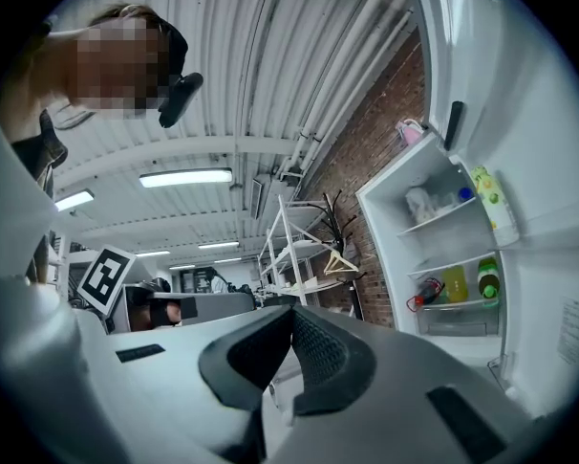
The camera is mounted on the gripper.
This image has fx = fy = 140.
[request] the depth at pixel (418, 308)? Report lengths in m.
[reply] 0.49
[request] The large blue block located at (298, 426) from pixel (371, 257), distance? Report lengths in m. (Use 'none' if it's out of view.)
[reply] none
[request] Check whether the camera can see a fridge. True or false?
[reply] True.
